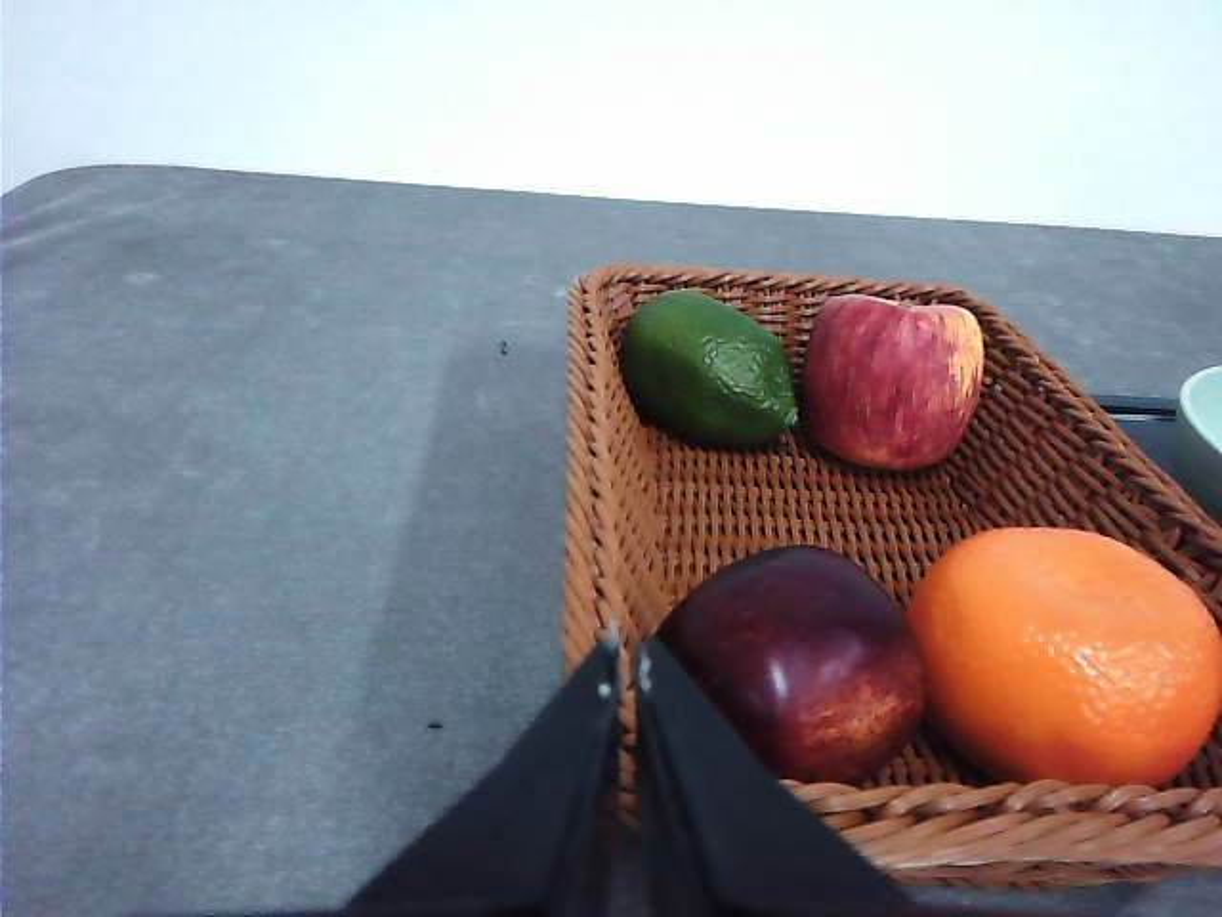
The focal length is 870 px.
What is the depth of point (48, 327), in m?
0.44
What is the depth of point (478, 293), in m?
0.52
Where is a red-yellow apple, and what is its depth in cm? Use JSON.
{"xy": [892, 379], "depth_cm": 33.1}
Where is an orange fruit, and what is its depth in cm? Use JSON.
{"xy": [1064, 652], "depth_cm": 20.7}
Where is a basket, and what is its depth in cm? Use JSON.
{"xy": [766, 505], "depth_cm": 34.3}
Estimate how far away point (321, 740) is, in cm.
24.9
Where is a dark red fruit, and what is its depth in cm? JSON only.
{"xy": [802, 661], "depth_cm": 19.7}
